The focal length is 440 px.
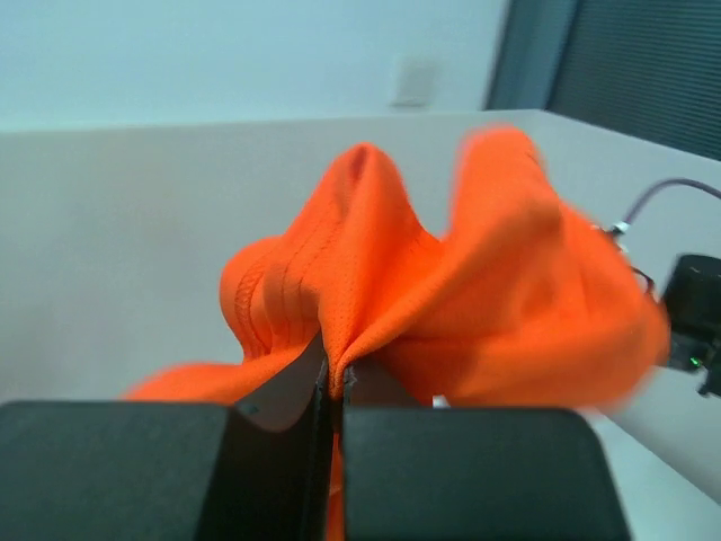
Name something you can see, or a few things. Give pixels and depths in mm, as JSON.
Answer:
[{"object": "cloth", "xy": [451, 306], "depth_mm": 124}]

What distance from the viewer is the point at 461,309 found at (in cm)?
12.5

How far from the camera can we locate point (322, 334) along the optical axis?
0.117m

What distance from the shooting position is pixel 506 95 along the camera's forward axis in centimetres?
99.6

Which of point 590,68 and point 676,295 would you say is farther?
point 590,68

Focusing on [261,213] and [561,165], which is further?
[561,165]

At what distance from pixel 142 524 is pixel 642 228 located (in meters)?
0.971

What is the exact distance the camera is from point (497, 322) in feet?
0.419

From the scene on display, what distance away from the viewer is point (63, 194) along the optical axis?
55.2 cm

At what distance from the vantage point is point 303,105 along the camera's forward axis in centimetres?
68.9

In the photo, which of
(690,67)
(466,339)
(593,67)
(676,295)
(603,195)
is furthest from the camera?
(593,67)

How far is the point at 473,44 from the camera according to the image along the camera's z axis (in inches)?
31.04

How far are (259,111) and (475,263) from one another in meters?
0.617

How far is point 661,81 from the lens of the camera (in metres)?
2.152

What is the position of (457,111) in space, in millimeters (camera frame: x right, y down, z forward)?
(188, -315, 850)

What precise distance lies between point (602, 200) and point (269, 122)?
66.4 centimetres

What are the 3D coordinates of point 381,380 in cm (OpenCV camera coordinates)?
(0.4, 2.2, 9.1)

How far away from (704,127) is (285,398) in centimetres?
261.7
